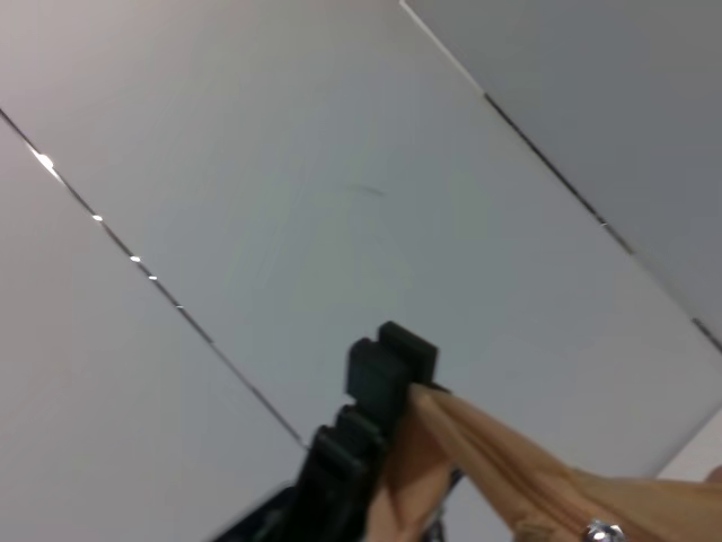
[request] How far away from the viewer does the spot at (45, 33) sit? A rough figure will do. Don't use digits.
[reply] Seventy-seven centimetres.
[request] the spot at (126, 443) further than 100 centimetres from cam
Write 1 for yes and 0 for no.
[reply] 0
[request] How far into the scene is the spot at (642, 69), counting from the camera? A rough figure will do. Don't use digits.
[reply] Sixty-three centimetres.
